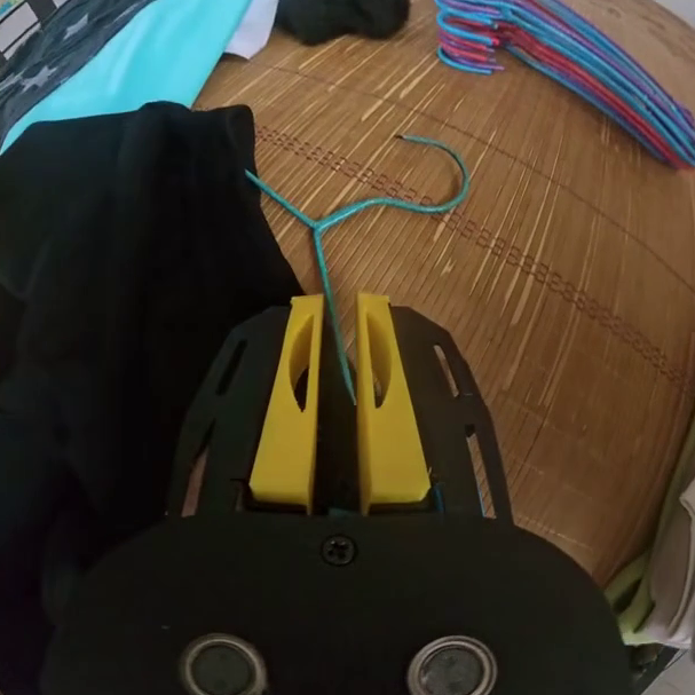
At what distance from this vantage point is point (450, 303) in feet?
0.738

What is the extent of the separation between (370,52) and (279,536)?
1.551ft

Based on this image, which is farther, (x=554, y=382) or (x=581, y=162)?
(x=581, y=162)

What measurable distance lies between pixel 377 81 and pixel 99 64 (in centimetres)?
35.5

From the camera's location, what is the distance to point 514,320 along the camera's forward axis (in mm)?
221

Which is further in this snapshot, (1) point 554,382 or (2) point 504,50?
(2) point 504,50

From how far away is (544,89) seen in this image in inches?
10.83

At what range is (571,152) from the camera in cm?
25.3

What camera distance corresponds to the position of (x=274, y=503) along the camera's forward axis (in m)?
0.063

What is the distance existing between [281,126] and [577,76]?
1.240 ft

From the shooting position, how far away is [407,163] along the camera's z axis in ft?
0.827

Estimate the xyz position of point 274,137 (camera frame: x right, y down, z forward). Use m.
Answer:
(-0.072, -0.203, 0.265)

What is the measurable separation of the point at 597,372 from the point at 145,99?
52.9cm

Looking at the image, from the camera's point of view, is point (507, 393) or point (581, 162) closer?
point (507, 393)

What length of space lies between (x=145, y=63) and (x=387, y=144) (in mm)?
315

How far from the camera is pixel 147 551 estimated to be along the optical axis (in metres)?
0.045

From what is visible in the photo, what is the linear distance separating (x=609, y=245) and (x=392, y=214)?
21.3 centimetres

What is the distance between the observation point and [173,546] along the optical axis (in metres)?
0.047

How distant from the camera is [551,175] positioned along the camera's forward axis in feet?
0.811

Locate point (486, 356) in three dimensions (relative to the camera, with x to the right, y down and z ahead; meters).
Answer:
(0.098, 0.008, 0.217)

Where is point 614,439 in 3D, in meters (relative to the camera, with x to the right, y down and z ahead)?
(0.211, 0.081, 0.201)
